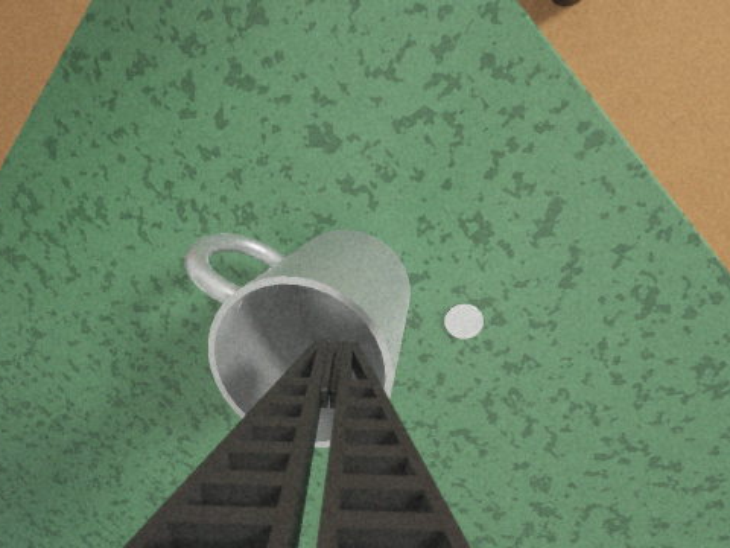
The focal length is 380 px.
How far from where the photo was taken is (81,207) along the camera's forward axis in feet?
0.841

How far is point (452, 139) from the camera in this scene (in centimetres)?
20.0

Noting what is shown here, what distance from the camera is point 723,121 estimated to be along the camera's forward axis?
78.1cm

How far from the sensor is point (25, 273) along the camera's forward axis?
0.929 feet

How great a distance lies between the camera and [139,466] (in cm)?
32.5

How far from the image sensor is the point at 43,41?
3.300 feet

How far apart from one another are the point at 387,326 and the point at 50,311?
0.285 m

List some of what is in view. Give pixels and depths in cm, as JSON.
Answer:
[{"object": "mug", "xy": [301, 312], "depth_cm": 24.4}, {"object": "coin", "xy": [464, 320], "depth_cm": 22.7}]

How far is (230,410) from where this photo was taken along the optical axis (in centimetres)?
28.6

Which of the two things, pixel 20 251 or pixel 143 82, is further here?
pixel 20 251

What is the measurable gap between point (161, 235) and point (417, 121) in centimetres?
17.9

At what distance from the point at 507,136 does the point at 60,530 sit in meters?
0.529

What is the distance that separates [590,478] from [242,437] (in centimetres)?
25.4

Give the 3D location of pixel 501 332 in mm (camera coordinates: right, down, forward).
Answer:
(83, 35, 227)

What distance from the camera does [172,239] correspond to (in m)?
0.250

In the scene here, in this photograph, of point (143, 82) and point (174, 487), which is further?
point (174, 487)

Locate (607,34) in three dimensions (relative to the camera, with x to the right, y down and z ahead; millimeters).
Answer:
(501, -494, 773)
